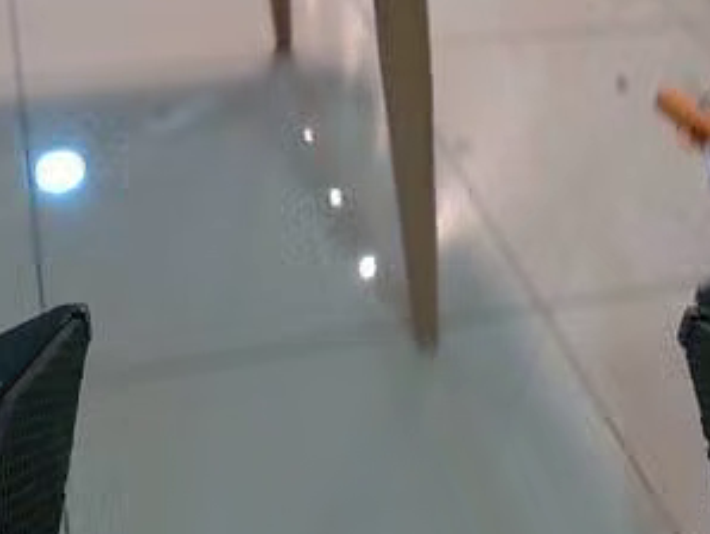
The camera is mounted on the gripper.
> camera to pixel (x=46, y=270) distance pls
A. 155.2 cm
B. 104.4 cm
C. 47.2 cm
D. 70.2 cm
B
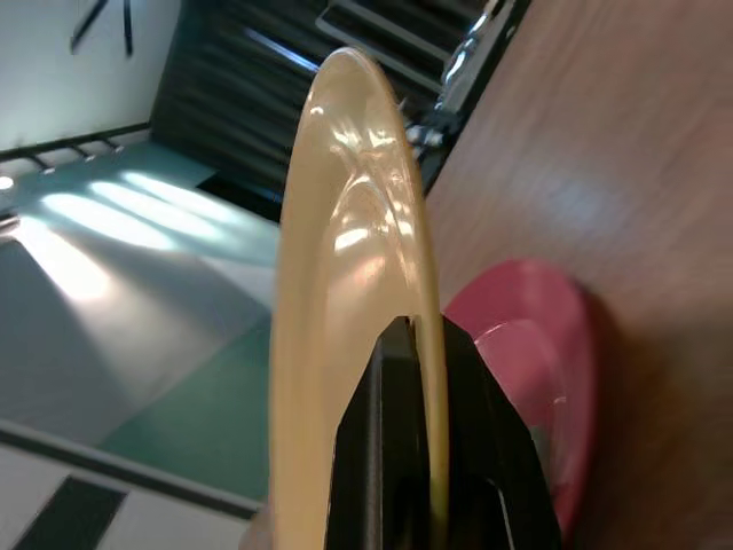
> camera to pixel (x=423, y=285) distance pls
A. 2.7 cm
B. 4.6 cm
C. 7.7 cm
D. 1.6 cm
C
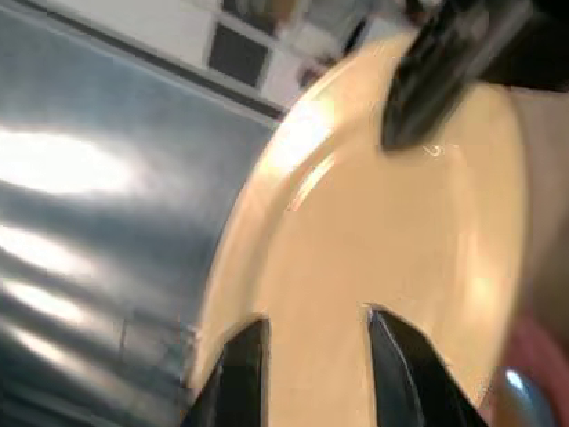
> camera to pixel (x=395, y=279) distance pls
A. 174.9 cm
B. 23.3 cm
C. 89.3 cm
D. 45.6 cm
B
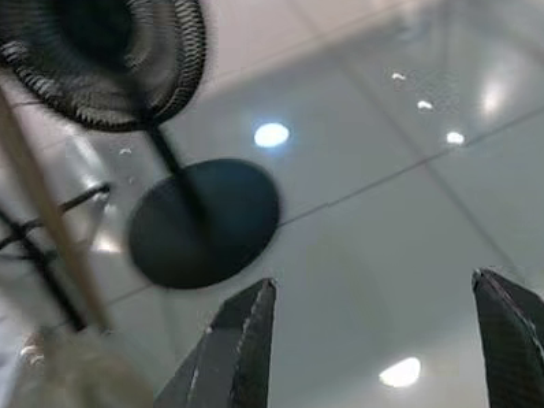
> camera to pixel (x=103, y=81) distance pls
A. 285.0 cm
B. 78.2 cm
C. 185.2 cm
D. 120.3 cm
B
